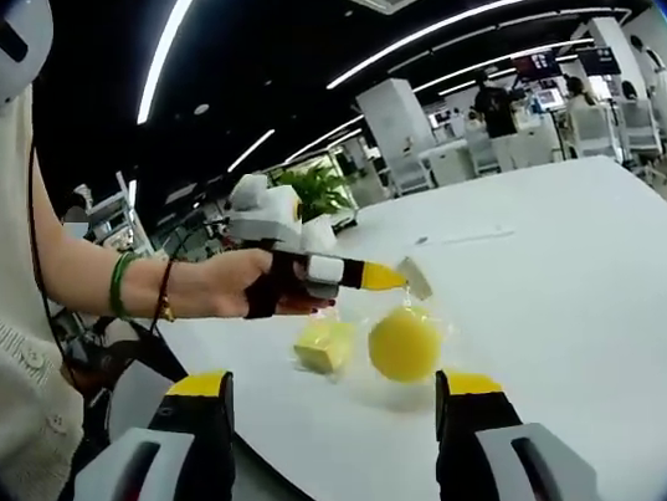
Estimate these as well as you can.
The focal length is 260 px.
I want the one farther from the camera, point (460, 366) or point (452, 220).
Point (452, 220), it's more distant.
Find the distance between point (327, 368) and the camera.
It's about 368mm away.
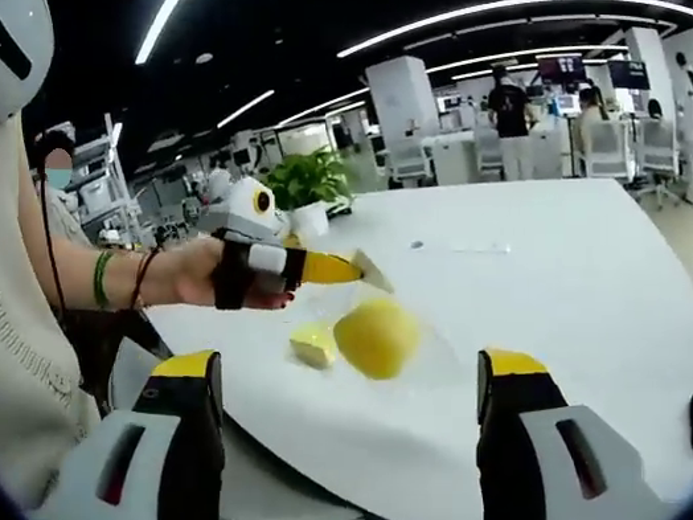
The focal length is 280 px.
I want the one farther from the camera, point (483, 76) or point (171, 35).
Point (483, 76), it's more distant.
Find the distance between point (574, 203) and the camera.
It's about 650mm away.
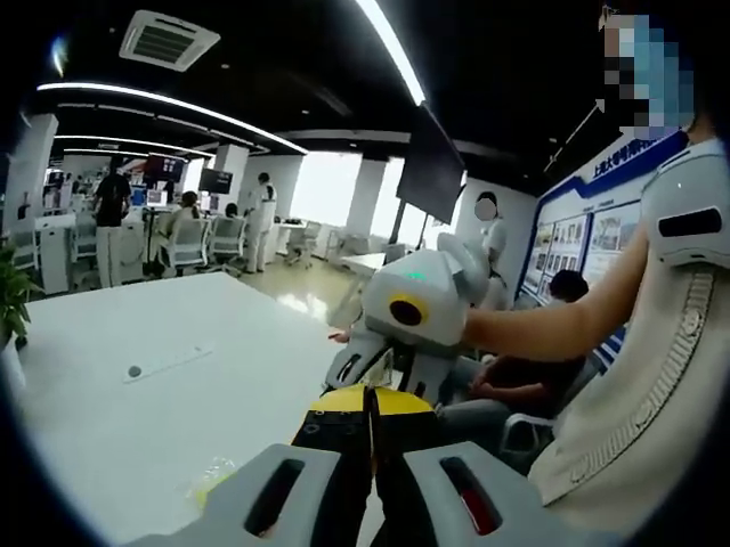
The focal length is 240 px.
I want the one farther from the camera, point (427, 382) or point (257, 81).
Point (257, 81), it's more distant.
Find the distance between point (249, 401) and the camera.
It's about 433mm away.
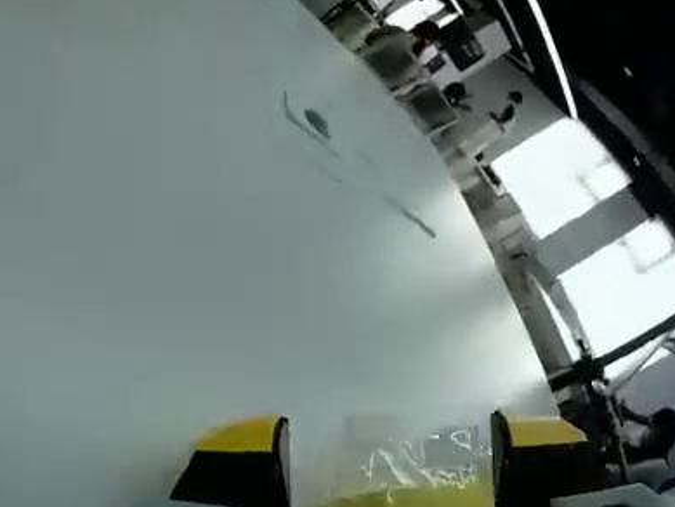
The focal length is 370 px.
I want the one farther from the camera, point (566, 271) or point (431, 462).
Point (566, 271), it's more distant.
Find the distance between point (238, 367) and the camera.
It's about 142mm away.
